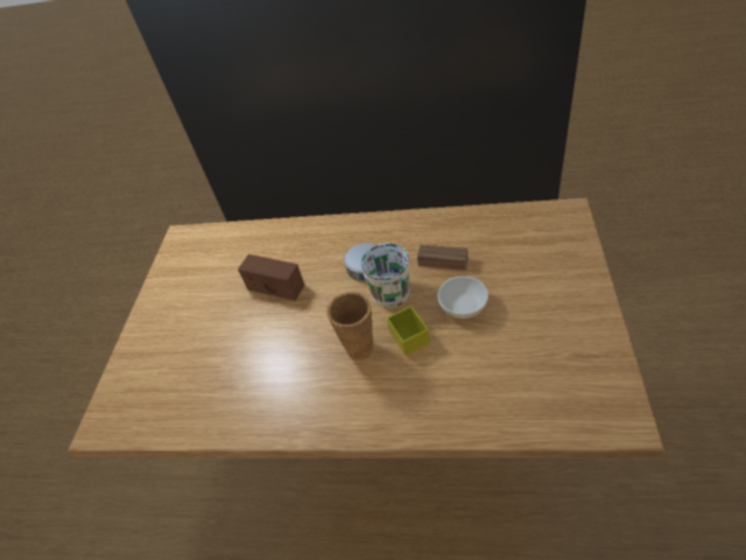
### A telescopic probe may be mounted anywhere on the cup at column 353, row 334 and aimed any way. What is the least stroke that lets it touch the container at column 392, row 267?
Around 63 mm

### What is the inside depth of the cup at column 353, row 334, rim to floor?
Around 118 mm

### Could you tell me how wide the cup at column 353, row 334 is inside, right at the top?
Around 68 mm

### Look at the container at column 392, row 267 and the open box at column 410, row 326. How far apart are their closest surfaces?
Around 43 mm

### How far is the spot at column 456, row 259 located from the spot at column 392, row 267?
Around 131 mm

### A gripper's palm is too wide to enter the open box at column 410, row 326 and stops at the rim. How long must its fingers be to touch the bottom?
Around 42 mm

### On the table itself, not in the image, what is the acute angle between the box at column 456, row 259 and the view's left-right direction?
Around 15 degrees

